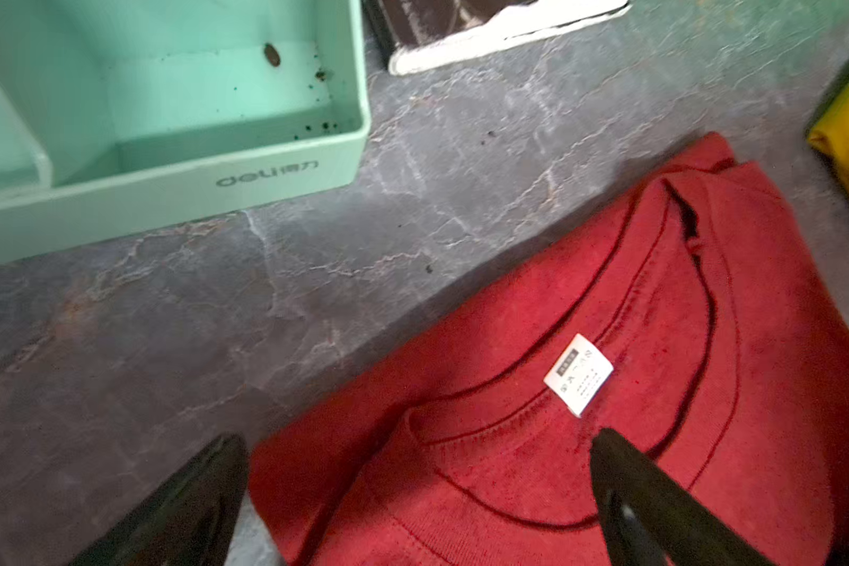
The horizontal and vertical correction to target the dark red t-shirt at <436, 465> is 0.3 in right and 1.4 in down.
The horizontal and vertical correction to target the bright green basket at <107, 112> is 4.3 in left and 2.8 in up.
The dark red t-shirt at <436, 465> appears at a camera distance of 5.1 in.
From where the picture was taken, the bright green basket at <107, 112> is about 5.0 in away.
